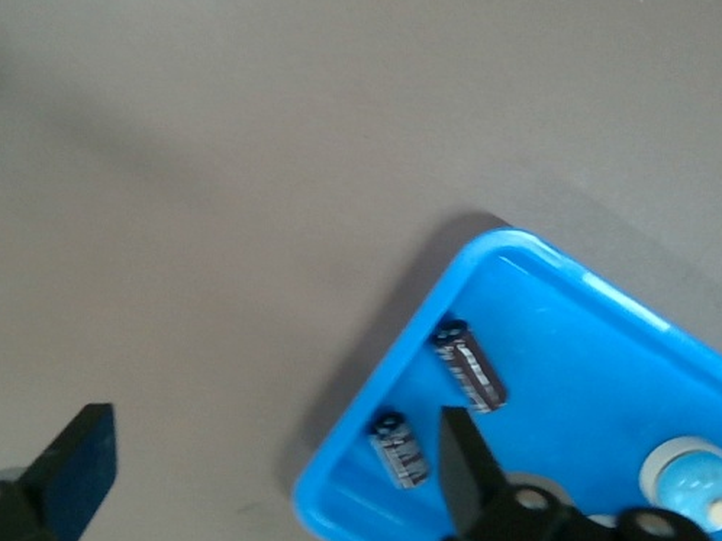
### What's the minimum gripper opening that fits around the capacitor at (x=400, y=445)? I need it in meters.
0.027 meters

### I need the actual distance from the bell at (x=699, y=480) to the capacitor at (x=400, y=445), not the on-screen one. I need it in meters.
0.211 meters

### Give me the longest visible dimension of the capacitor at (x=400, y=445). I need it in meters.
0.052 meters

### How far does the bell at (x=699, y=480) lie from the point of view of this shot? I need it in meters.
0.390 meters

